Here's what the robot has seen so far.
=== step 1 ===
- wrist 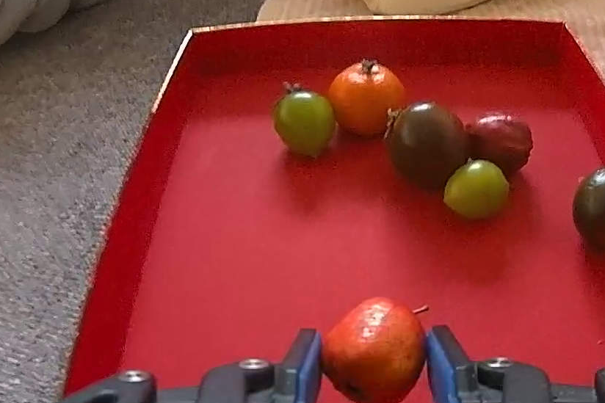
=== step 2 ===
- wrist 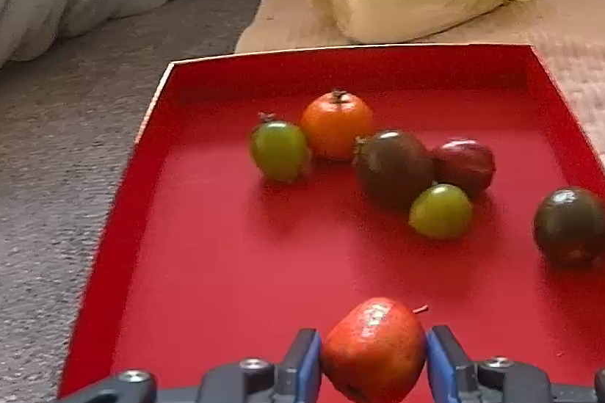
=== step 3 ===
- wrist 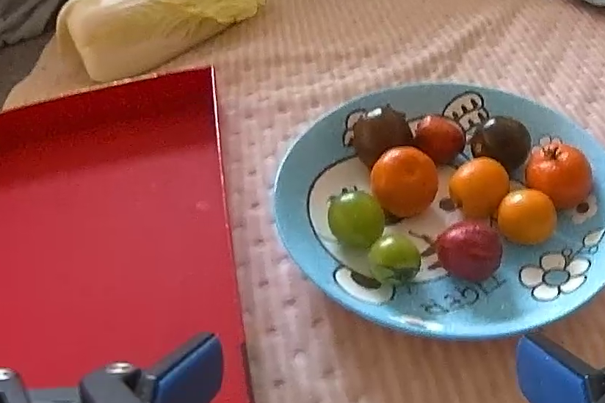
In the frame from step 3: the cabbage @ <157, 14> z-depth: 0.417m.
